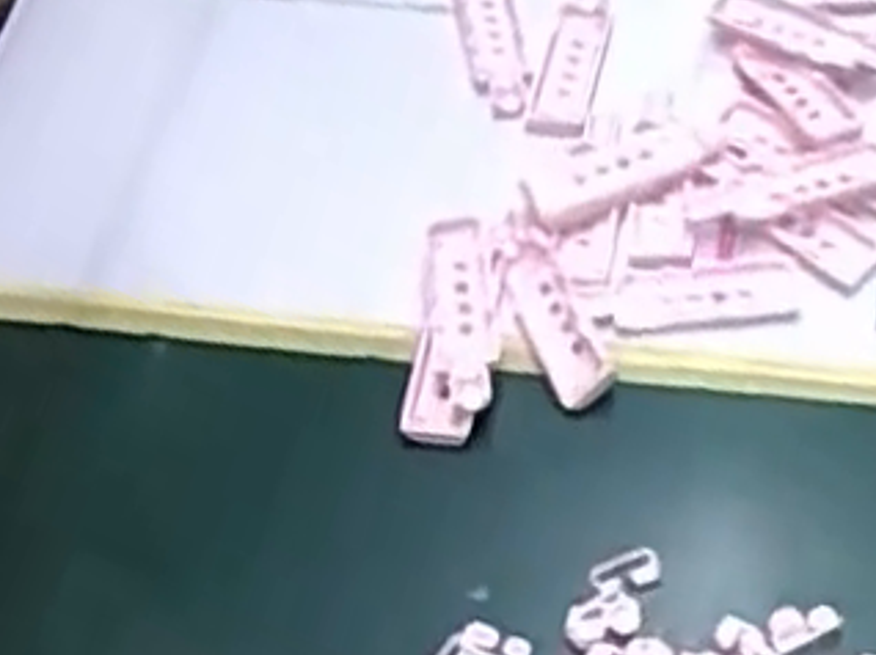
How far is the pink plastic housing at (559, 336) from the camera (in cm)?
40.4
